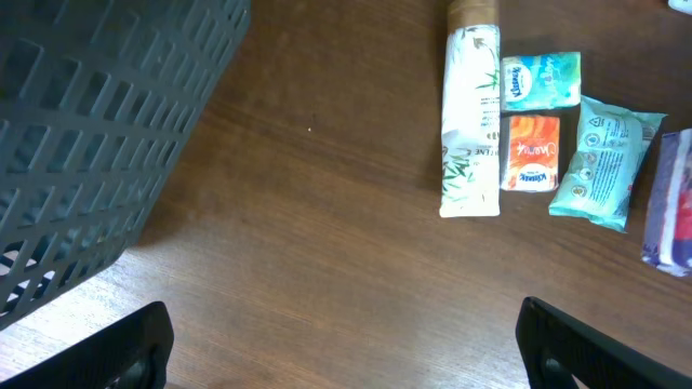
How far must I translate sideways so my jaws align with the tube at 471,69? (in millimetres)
116 millimetres right.

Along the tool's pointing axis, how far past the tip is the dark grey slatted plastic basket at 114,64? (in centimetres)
14.0 centimetres.

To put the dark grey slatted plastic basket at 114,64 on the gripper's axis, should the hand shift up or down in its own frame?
Up.

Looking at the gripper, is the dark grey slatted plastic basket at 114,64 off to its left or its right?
Left.

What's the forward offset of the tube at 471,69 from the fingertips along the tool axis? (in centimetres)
27.7 centimetres.

